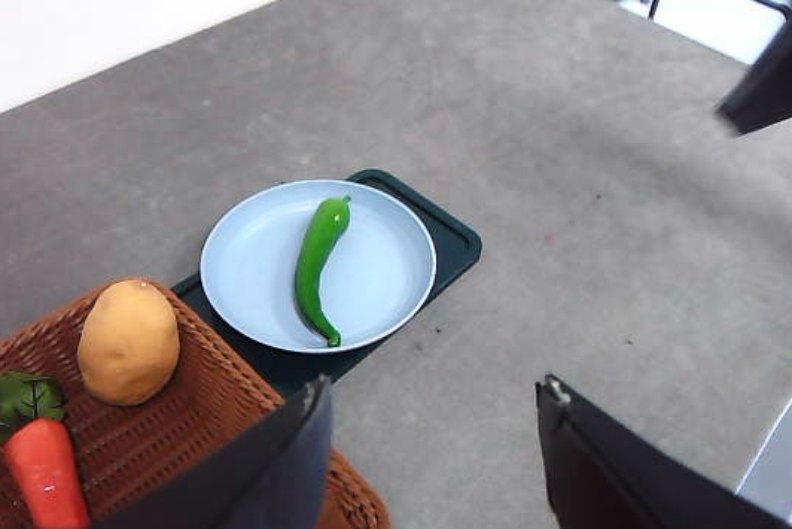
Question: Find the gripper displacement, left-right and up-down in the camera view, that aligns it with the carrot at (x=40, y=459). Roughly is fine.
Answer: 25 cm left, 20 cm down

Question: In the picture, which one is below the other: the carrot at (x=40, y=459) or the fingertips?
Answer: The carrot at (x=40, y=459)

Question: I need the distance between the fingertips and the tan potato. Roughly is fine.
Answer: 38 cm

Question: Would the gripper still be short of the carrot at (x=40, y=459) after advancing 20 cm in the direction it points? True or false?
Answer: True

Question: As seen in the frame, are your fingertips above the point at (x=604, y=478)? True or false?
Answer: True

